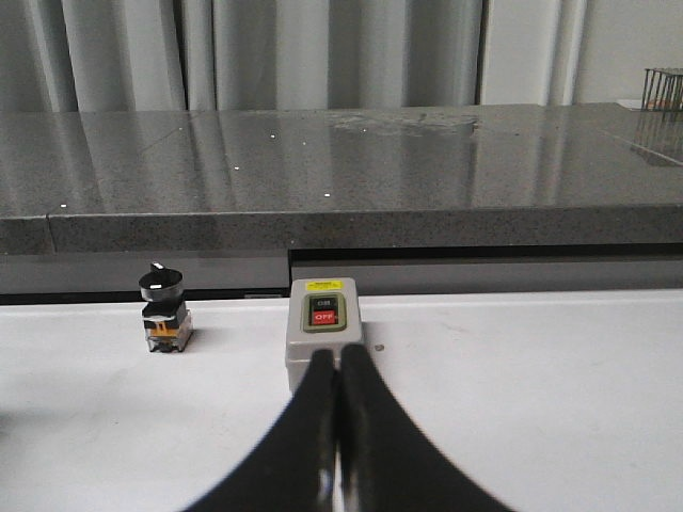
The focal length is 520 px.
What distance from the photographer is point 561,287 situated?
0.537 metres

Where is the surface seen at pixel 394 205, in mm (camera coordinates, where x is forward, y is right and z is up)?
(508, 55, 37)

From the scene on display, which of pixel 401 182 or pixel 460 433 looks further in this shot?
pixel 401 182

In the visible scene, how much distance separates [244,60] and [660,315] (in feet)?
2.801

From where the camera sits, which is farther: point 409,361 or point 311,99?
point 311,99

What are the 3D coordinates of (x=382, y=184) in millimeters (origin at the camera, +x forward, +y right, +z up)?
(577, 49, 66)

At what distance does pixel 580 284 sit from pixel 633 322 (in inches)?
2.63

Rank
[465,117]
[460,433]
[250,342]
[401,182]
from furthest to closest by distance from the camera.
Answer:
[465,117], [401,182], [250,342], [460,433]

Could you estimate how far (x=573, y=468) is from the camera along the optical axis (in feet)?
1.080

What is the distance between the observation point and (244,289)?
543 millimetres

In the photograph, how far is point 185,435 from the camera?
0.364 meters

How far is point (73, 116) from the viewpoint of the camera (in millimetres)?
1009

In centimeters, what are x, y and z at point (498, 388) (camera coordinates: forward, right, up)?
(40.1, 12.2, -11.0)

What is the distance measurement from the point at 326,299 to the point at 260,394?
89 millimetres

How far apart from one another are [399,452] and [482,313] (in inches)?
17.68

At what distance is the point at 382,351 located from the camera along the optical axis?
44.8 centimetres

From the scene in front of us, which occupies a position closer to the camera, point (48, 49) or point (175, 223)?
point (175, 223)

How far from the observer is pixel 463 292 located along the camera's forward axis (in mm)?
540

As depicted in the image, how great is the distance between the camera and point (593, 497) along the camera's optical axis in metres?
0.310

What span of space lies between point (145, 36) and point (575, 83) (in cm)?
84.0

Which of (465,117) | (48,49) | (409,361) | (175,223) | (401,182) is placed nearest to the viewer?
(409,361)

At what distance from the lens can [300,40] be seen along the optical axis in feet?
3.434

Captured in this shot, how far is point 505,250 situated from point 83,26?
0.907 meters
